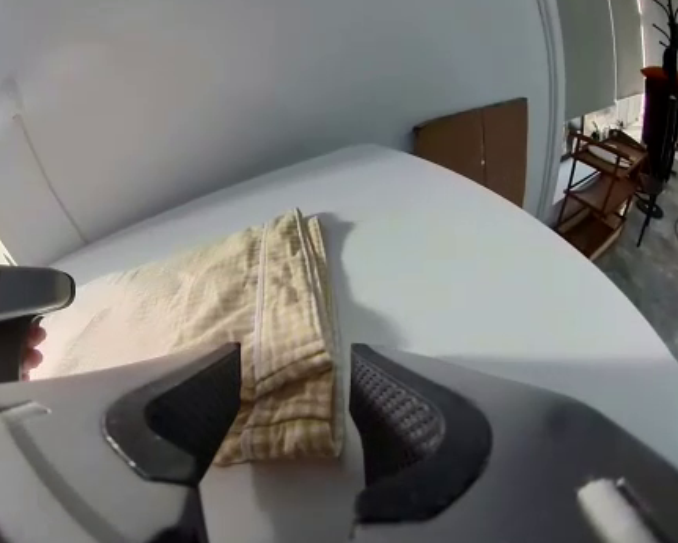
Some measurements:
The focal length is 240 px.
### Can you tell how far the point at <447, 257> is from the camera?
About 176 mm.

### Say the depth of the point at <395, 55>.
About 490 mm.

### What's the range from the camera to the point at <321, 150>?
About 585 mm.

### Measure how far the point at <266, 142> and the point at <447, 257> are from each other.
About 539 mm.

